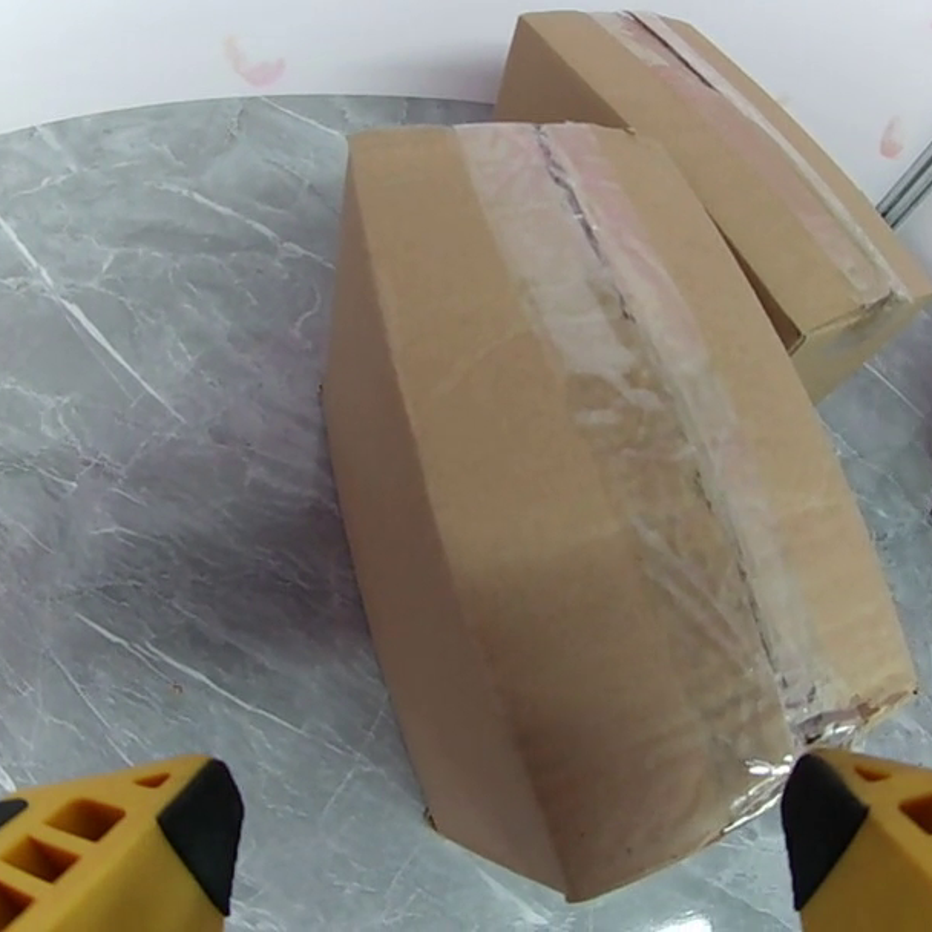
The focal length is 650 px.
1. Quick one: lateral offset from the jaws to the taped cardboard box at (618,574)? Use inches. Number only. Count right as positive.
0.8
2. How far does the hand need to go straight ahead to be even with the taped cardboard box at (618,574)? Use inches. Number only.
2.4
